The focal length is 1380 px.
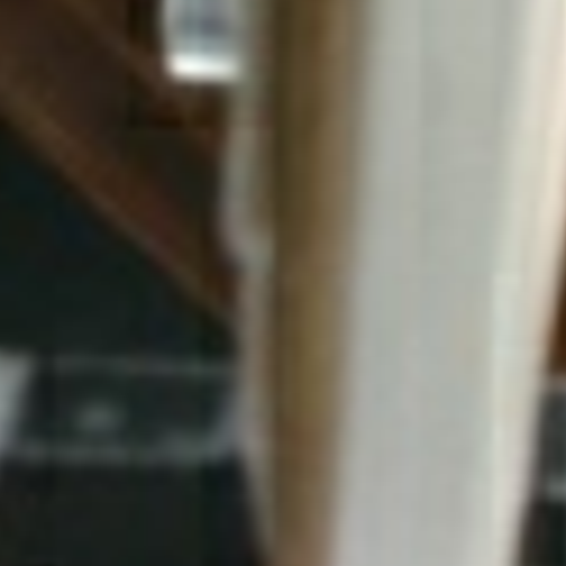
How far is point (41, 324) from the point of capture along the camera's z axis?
61.5 cm

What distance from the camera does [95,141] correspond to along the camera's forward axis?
1.144 feet

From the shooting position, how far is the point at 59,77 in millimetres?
349

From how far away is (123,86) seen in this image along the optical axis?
35.0cm

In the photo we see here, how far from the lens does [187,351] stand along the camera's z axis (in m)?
0.61

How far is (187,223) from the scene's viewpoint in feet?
1.14
